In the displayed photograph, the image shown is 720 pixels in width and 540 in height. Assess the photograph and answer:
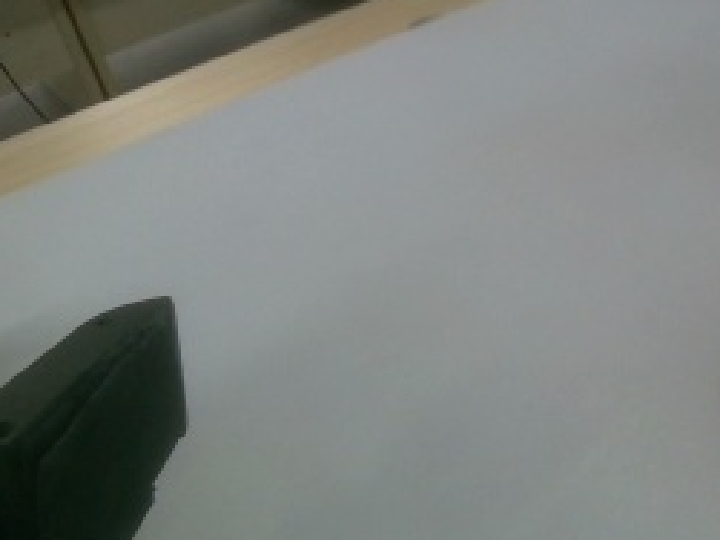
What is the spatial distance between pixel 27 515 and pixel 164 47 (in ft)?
5.912

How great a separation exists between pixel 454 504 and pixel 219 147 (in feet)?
0.807

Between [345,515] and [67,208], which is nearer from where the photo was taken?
[345,515]

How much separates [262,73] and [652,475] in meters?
0.380

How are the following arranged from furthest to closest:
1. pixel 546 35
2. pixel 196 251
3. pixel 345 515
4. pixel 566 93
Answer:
pixel 546 35 → pixel 566 93 → pixel 196 251 → pixel 345 515

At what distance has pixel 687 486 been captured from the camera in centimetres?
20.5

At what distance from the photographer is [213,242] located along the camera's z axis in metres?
0.313

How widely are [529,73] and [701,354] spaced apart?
22.8 cm

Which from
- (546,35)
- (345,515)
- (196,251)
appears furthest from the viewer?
(546,35)

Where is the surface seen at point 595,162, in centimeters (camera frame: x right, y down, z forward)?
(12.8, -5.8, 33.3)

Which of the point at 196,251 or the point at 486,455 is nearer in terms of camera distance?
the point at 486,455

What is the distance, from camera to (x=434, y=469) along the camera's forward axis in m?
0.220

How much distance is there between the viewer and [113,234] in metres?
0.324

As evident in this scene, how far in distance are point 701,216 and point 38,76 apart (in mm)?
1389

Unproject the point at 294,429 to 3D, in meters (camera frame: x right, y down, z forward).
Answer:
(-0.025, 0.061, 0.236)

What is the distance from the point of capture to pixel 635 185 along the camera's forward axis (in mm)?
317

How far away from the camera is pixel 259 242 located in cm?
31.1

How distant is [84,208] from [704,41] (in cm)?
40.7

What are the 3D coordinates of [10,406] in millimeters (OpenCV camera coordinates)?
(-37, 14, 67)

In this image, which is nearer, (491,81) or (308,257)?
(308,257)

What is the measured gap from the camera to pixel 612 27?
1.426 ft

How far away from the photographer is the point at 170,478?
8.96 inches

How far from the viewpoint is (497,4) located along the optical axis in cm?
47.0
